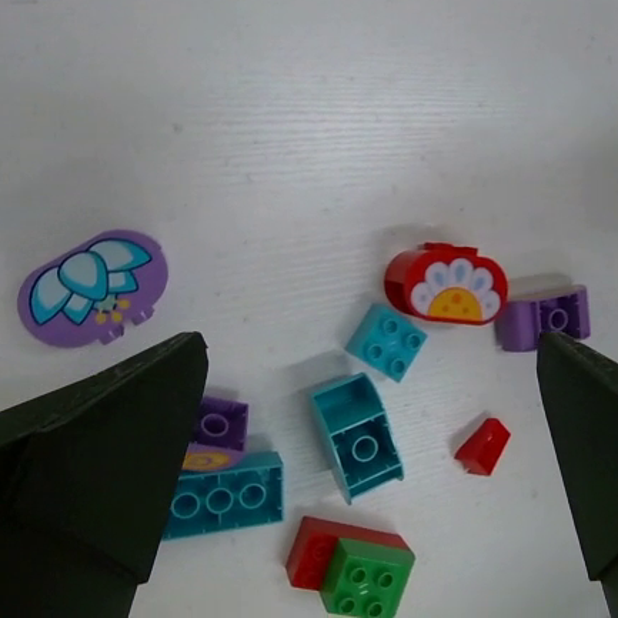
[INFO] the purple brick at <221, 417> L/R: left
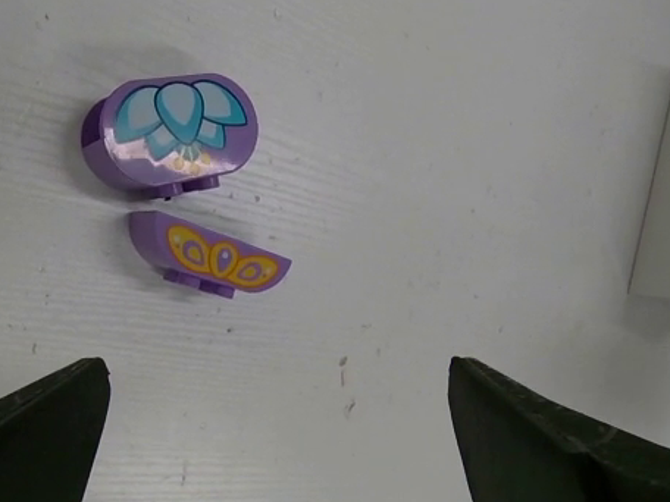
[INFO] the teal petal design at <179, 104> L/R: left
